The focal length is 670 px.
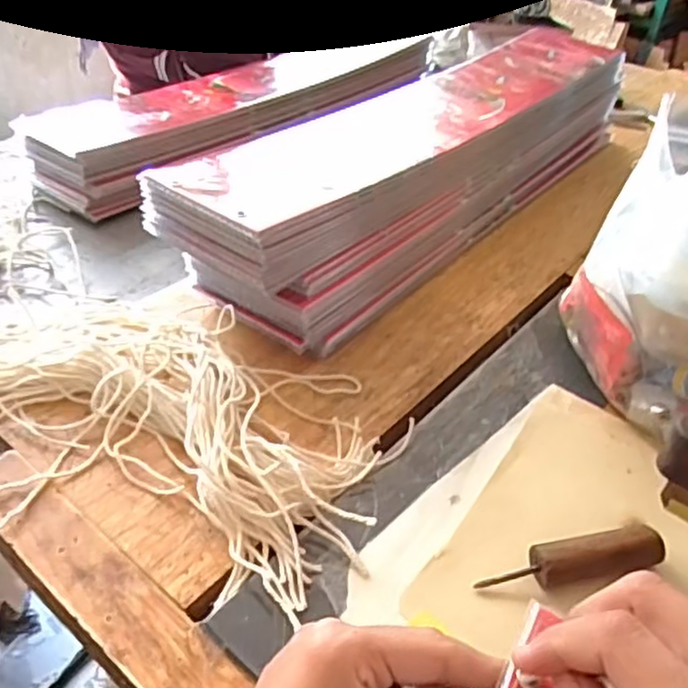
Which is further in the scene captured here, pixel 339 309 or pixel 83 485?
pixel 339 309

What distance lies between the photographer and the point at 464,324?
0.51 metres

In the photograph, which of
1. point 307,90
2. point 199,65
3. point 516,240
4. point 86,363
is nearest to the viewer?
point 86,363

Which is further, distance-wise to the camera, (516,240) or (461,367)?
(516,240)

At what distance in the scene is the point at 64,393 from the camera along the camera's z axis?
415mm

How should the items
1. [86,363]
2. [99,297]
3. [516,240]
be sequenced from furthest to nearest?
1. [516,240]
2. [99,297]
3. [86,363]

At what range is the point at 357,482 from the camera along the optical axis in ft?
1.22

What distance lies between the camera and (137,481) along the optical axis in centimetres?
37.1

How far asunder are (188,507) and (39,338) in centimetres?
18.3

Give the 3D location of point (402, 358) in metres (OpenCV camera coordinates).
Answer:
(0.042, 0.010, 0.473)

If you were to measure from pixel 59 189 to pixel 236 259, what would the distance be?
1.068 feet

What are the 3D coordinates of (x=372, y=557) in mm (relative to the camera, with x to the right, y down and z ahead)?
(14, 109, 340)

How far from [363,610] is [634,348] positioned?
0.721ft

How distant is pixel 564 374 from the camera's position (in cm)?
46.1

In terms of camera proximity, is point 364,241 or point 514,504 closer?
point 514,504

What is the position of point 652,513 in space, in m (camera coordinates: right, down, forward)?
(0.169, 0.093, 0.364)

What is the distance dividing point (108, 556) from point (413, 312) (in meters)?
0.28

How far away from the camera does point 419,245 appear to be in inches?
20.79

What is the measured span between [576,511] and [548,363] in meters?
0.13

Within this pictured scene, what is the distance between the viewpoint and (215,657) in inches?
11.70

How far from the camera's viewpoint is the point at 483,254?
0.59 metres

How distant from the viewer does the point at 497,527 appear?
1.171 feet

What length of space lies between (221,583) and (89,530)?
0.254ft
